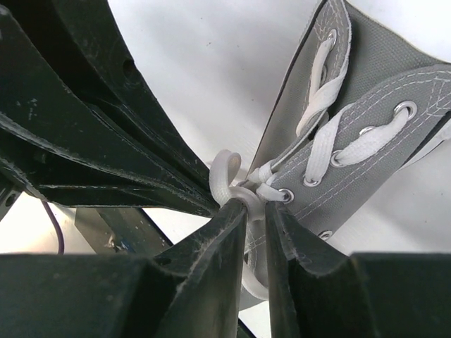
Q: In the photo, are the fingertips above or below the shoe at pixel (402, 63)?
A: Below.
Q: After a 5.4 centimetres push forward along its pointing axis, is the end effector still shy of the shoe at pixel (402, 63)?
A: No.
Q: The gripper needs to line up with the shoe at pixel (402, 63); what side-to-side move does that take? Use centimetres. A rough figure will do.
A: right by 6
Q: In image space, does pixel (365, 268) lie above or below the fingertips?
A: Below.
